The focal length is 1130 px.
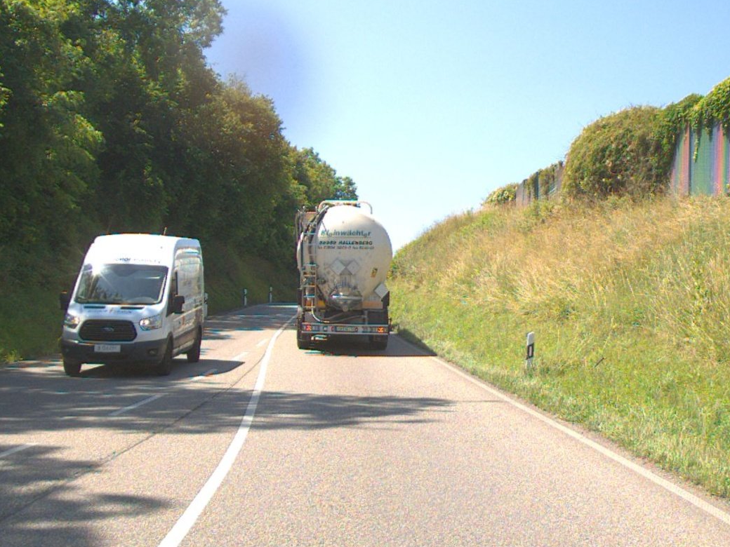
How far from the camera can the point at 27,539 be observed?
7.70 m

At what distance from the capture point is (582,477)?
9785mm

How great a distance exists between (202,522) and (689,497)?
3768 mm

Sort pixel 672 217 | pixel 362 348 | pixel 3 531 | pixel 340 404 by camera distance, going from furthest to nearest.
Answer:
pixel 362 348 > pixel 672 217 > pixel 340 404 > pixel 3 531

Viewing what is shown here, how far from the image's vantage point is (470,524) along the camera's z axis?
789cm

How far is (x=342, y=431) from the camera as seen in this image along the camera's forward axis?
13.5 meters

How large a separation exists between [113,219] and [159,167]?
6685mm

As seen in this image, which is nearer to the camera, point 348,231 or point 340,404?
point 340,404

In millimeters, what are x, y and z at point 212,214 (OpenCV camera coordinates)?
(-8598, -3140, 65300)

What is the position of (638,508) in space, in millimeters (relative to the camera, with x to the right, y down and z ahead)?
(2045, 1680, 8318)

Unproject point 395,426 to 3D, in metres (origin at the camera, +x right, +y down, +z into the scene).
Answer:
(0.37, 1.80, 13.92)

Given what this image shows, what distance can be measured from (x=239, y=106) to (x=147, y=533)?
6630cm

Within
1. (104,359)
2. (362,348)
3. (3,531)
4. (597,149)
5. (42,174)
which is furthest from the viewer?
(597,149)

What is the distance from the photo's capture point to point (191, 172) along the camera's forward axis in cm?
5763

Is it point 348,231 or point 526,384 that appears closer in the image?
point 526,384

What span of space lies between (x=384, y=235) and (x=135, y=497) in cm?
2063

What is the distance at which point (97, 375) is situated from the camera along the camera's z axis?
895 inches

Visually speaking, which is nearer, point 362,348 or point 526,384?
point 526,384

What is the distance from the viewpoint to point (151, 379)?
862 inches

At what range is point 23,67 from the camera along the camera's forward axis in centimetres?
3133

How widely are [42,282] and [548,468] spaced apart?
82.1 ft

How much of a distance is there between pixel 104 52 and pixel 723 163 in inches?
841

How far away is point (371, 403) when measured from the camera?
16.9 m
